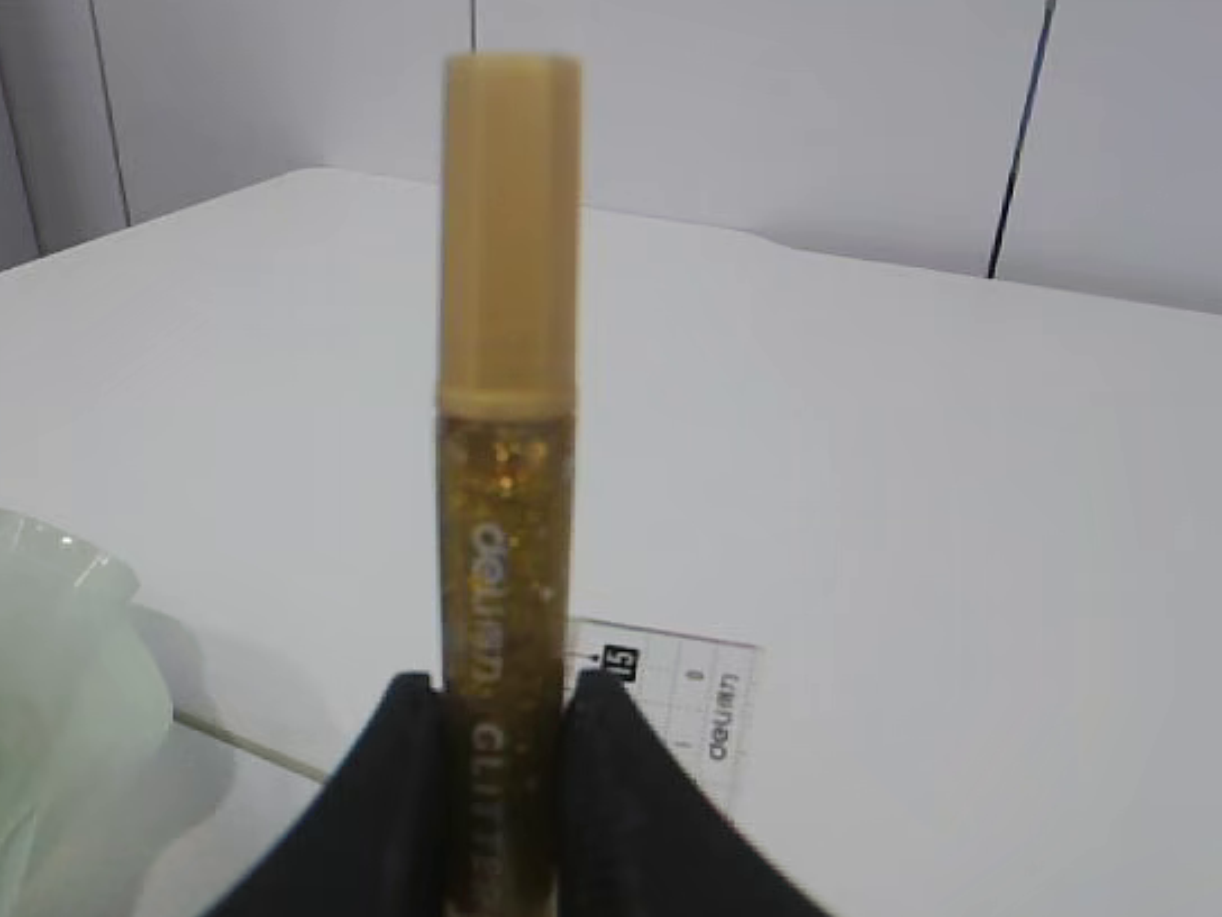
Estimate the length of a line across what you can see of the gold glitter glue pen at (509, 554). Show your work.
True span ≈ 1.3 cm
Edges: (439, 553), (569, 555)
Span in pixels = √((569 - 439)² + (555 - 553)²) = 130 px
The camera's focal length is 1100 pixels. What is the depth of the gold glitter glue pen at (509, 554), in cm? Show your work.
Depth = focal length · true span / span in pixels = 1100 · 1.3 / 130 = 11.0 cm
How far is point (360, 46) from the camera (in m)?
0.893
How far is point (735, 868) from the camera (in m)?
0.080
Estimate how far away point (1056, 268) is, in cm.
73.2
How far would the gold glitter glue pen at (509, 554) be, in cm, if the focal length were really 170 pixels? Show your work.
Depth = focal length · true span / span in pixels = 170 · 1.3 / 130 = 1.7 cm
